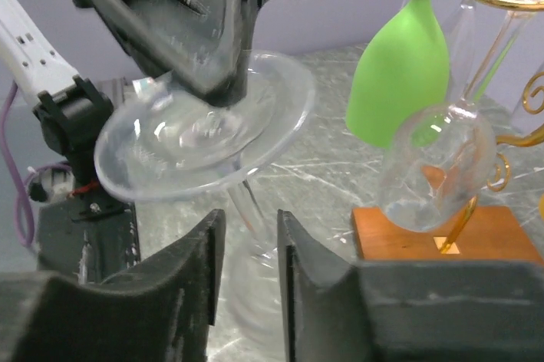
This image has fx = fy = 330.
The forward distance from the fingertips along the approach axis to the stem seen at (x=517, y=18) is 3.0 inches.
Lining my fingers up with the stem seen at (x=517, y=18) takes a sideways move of 5.0 inches to the right.
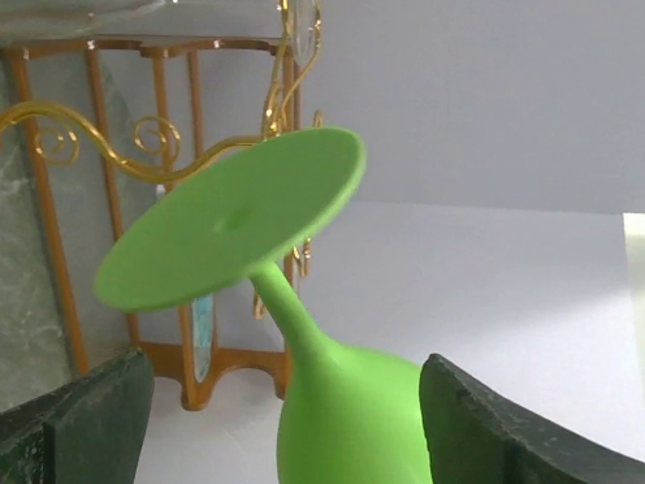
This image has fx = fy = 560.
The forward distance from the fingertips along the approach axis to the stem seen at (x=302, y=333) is 0.4 inches.
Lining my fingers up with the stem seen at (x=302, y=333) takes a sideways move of 0.2 inches to the right.
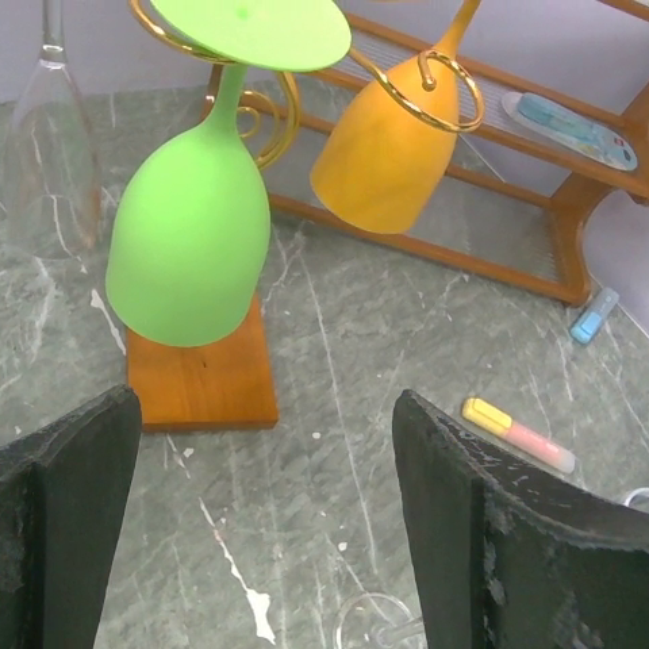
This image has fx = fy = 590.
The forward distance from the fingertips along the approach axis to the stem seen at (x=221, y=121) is 5.5 inches.
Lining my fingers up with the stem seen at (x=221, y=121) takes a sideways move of 0.9 inches to the left.
